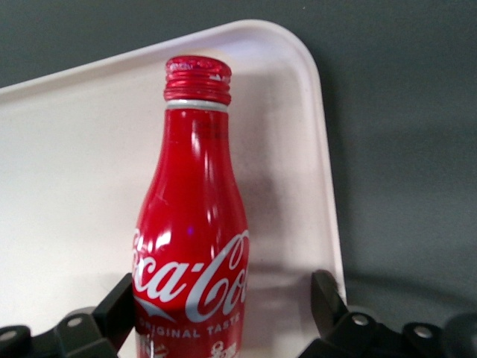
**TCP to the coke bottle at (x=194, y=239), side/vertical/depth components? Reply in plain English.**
1 cm to the left, 3 cm up and 4 cm back, gripper frame.

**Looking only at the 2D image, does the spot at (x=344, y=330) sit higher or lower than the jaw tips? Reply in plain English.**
In the 2D image, the spot at (x=344, y=330) appears lower than the jaw tips.

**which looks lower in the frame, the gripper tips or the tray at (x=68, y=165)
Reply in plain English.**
The gripper tips are lower in the frame.

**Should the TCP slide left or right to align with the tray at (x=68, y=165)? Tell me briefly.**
The tray? left.

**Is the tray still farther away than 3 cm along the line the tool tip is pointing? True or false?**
True.

